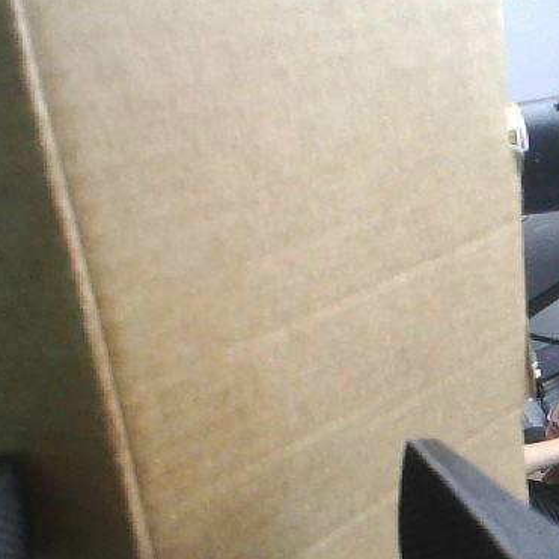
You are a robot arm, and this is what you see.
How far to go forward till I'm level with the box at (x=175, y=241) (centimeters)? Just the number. 0.7
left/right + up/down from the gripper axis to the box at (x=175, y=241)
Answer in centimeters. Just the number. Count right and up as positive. -0.6, 4.2
